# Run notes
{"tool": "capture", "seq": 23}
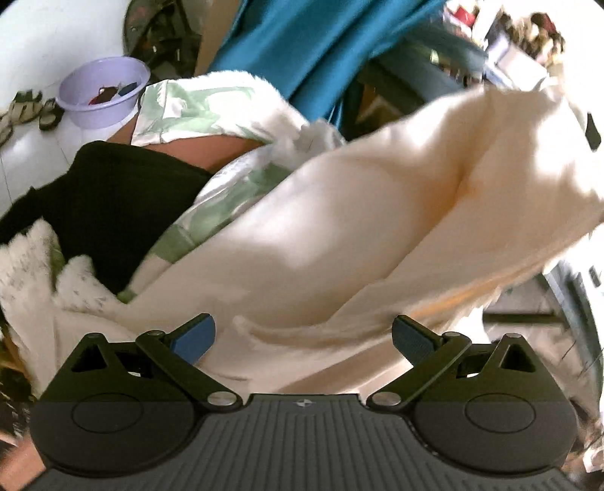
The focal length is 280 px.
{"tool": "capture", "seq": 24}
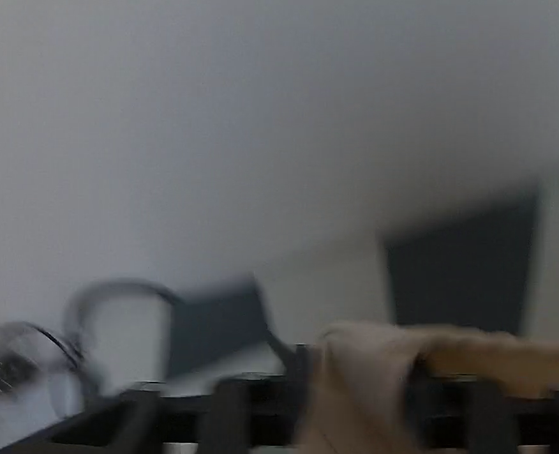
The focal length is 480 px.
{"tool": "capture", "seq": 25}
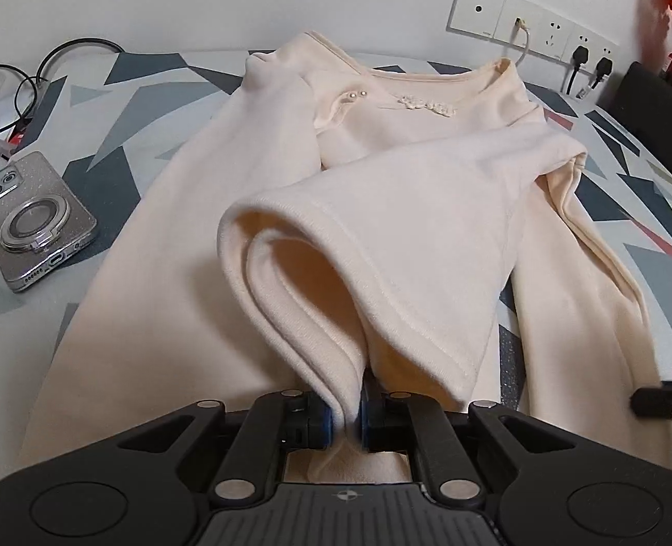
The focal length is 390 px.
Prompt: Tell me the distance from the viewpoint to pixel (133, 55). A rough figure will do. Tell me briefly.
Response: The depth of pixel (133, 55) is 16 inches.

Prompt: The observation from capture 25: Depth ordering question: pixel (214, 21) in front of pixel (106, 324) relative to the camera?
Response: no

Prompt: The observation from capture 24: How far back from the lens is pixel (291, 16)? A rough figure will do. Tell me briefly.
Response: Relative to the camera, pixel (291, 16) sits at a depth of 10 inches.

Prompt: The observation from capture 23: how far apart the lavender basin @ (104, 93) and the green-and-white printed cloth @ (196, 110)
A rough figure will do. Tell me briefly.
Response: As the crow flies, the lavender basin @ (104, 93) to the green-and-white printed cloth @ (196, 110) is 45 inches.

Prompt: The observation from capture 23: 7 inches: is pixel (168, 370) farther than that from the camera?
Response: no

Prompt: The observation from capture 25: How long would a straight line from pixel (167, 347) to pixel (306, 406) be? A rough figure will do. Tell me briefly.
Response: The 3D distance between pixel (167, 347) and pixel (306, 406) comes to 4 inches.

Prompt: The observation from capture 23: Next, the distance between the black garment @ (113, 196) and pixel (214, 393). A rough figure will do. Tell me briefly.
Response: A straight line from the black garment @ (113, 196) to pixel (214, 393) would be 10 inches long.

